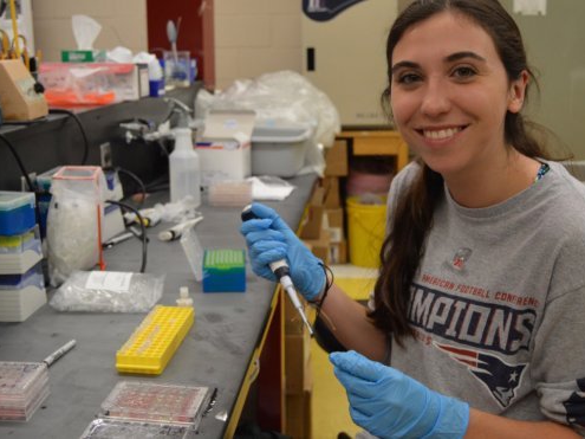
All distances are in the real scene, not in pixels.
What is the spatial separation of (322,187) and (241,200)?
1.32 meters

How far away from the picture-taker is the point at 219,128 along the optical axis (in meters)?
2.53

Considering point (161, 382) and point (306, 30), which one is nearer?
point (161, 382)

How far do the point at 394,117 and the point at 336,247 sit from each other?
2.83m

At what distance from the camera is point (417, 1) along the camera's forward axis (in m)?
1.14

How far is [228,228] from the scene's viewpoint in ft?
6.38

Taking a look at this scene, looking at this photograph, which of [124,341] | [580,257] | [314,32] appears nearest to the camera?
[580,257]

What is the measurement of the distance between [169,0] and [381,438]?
9.17ft

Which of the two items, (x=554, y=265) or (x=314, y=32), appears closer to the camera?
(x=554, y=265)

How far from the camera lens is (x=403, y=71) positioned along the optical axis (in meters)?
1.13

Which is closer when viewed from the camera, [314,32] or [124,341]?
[124,341]

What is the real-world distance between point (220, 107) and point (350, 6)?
3.91ft

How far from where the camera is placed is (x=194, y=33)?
134 inches

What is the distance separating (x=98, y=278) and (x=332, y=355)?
62 centimetres

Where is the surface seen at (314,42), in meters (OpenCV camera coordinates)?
(0.12, -0.94, 3.72)

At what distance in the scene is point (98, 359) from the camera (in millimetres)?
1145

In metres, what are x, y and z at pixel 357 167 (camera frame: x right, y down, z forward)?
(0.38, -0.30, 4.06)

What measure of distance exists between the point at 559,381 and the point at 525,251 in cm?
20

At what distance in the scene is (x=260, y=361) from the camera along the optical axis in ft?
5.90

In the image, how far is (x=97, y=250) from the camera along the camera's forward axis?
1.58 meters

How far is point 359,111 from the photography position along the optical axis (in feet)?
12.5

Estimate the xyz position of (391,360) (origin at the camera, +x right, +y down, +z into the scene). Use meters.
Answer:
(0.19, 0.27, 1.34)

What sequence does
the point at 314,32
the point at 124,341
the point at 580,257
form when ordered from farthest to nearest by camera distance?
the point at 314,32, the point at 124,341, the point at 580,257
